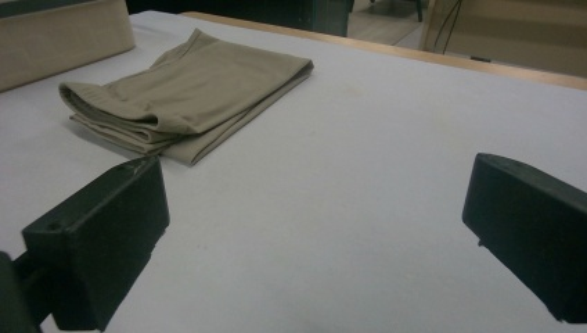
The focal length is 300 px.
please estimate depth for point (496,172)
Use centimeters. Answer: 7.8 cm
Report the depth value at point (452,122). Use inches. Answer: 11.4 in
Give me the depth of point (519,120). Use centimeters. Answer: 29.1 cm
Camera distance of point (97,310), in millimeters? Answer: 60 mm
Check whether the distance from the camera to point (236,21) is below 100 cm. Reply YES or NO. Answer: YES
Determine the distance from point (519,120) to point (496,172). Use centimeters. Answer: 27.5 cm
